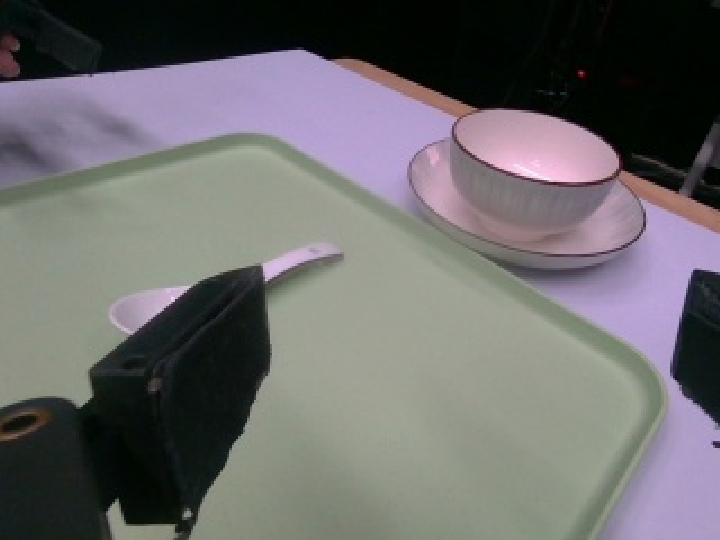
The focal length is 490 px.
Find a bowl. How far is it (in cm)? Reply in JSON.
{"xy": [529, 196], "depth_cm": 29.7}
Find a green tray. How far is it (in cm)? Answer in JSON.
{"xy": [457, 415], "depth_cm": 23.3}
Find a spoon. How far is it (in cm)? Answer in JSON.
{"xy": [133, 309], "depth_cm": 23.7}
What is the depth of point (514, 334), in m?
0.28
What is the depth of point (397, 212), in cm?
35.0
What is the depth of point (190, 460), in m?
0.07
